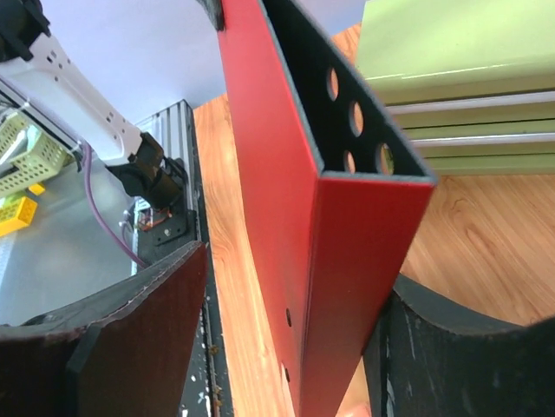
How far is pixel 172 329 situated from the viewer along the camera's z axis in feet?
0.360

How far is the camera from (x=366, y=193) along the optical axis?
67 millimetres

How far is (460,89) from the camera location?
1.261 feet

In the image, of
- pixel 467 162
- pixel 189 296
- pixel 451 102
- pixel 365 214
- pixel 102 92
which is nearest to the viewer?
pixel 365 214

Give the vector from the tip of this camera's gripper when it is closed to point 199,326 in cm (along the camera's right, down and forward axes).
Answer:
(-11.3, 15.5, 40.0)

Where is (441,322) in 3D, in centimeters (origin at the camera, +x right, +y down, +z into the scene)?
(3.2, 2.2, 7.1)

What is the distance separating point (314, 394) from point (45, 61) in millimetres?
506

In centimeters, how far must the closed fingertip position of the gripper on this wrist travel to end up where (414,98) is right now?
34.0

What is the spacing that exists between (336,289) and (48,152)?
101.0 centimetres

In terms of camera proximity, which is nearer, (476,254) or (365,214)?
(365,214)

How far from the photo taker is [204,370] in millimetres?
507

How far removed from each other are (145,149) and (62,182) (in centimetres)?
45.8

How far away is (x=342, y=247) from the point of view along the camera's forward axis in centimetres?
7.7

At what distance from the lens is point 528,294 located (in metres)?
0.397

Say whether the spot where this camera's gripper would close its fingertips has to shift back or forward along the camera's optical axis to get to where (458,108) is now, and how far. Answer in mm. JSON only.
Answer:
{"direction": "forward", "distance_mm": 262}

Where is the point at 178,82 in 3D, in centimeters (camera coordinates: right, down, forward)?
(-23.3, -29.6, 88.3)

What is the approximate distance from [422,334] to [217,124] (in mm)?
787

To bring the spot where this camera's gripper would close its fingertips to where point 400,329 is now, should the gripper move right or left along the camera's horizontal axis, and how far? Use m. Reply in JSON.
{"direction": "right", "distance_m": 0.026}

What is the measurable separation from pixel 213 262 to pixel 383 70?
379 mm

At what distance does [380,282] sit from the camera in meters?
0.088

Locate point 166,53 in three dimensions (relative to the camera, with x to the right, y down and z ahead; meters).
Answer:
(-0.245, -0.342, 0.826)

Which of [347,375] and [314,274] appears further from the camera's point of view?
[347,375]

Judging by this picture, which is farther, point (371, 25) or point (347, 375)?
point (371, 25)

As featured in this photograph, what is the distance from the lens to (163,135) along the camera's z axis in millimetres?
869

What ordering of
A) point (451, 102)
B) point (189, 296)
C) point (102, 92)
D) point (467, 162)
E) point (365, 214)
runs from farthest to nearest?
1. point (102, 92)
2. point (467, 162)
3. point (451, 102)
4. point (189, 296)
5. point (365, 214)

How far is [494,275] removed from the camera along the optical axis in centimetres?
42.1

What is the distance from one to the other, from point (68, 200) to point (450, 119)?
82.5 centimetres
